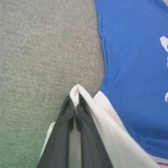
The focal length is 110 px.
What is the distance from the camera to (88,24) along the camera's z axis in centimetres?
13.8

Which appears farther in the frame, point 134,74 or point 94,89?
point 134,74

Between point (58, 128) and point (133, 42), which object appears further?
point (133, 42)

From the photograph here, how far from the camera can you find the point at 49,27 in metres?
0.11

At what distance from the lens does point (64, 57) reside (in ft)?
0.36

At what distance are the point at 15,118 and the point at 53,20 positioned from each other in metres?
0.10

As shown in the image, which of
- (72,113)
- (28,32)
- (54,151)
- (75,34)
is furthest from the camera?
(75,34)

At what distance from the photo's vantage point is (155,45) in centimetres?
17.8

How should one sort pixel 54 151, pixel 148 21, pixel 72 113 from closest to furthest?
pixel 54 151 < pixel 72 113 < pixel 148 21

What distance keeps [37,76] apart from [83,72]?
0.04m

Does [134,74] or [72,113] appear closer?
[72,113]

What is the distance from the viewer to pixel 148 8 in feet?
0.70

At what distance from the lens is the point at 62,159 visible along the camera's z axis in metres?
0.05

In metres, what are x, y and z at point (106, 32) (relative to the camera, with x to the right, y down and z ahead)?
(0.027, -0.063, 0.141)

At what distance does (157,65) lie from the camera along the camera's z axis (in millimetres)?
163

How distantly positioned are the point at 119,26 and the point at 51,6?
90mm

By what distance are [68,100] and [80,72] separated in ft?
0.11

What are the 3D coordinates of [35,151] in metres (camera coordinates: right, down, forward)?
(-0.037, 0.051, 0.085)

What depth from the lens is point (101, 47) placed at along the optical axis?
13.4cm

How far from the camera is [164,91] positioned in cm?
15.3

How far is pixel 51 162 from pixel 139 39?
0.17 metres

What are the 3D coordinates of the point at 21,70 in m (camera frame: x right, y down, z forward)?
(-0.052, -0.011, 0.093)

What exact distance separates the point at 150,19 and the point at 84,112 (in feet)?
0.68
